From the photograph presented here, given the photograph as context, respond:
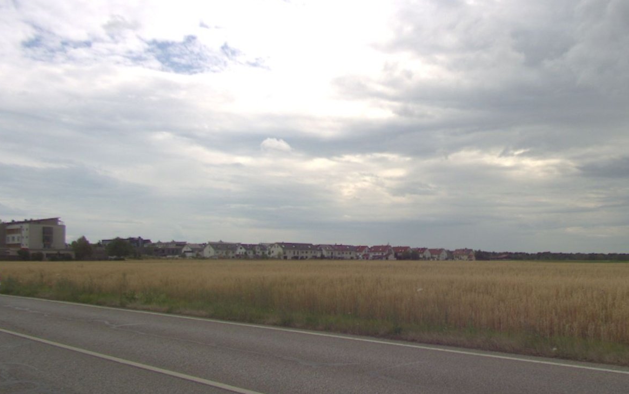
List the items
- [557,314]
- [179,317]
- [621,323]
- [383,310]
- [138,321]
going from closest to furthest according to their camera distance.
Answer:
[621,323] → [557,314] → [383,310] → [138,321] → [179,317]

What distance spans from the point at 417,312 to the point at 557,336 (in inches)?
109

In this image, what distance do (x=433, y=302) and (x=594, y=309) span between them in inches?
122

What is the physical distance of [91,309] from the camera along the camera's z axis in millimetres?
16649

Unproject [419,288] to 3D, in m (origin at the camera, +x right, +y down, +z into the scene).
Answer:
(2.40, 2.01, 12.02)

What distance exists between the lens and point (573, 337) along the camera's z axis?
822 centimetres

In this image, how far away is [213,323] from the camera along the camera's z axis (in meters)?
12.4

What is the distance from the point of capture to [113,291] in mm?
19945

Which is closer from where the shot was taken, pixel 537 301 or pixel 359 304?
pixel 537 301

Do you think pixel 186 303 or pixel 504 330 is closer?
pixel 504 330

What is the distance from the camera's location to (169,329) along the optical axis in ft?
37.6

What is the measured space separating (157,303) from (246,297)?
319 cm

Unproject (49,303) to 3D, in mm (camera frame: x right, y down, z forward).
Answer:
(-8872, 3555, 19262)

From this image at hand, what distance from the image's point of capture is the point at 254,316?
1256 cm

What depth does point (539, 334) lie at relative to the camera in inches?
351

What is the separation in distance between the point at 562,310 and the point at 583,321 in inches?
16.5

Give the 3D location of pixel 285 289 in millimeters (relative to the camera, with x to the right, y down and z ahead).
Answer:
(-747, 2378, 14369)

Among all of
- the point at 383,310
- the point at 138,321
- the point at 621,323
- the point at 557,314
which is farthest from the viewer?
the point at 138,321

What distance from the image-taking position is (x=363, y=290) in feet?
40.4

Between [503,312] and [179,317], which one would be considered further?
[179,317]

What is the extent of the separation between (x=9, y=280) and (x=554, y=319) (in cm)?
1599

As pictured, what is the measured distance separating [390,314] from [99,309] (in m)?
10.6

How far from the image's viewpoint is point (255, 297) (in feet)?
44.0
